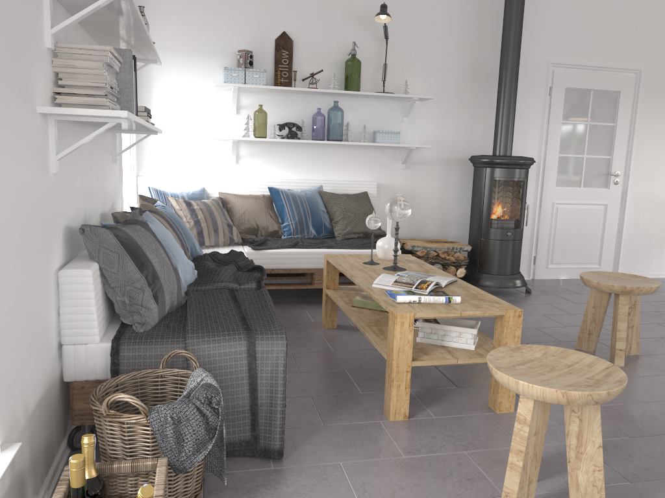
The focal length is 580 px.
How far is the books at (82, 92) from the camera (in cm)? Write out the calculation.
Edges: (52, 88), (119, 97)
Actual size ≈ 24.9 cm
Size in the image = √((119 - 52)² + (97 - 88)²) = 68 px
Depth = focal length · actual size / size in the image = 580 · 24.9 / 68 = 212.4 cm
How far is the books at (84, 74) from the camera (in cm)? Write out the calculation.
Edges: (53, 70), (116, 76)
Actual size ≈ 23.7 cm
Size in the image = √((116 - 53)² + (76 - 70)²) = 63 px
Depth = focal length · actual size / size in the image = 580 · 23.7 / 63 = 218.2 cm
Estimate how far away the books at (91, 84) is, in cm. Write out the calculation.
Edges: (58, 80), (118, 86)
Actual size ≈ 22.5 cm
Size in the image = √((118 - 58)² + (86 - 80)²) = 60 px
Depth = focal length · actual size / size in the image = 580 · 22.5 / 60 = 217.5 cm
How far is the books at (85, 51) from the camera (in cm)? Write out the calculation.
Edges: (55, 47), (122, 59)
Actual size ≈ 25.3 cm
Size in the image = √((122 - 55)² + (59 - 47)²) = 68 px
Depth = focal length · actual size / size in the image = 580 · 25.3 / 68 = 215.8 cm
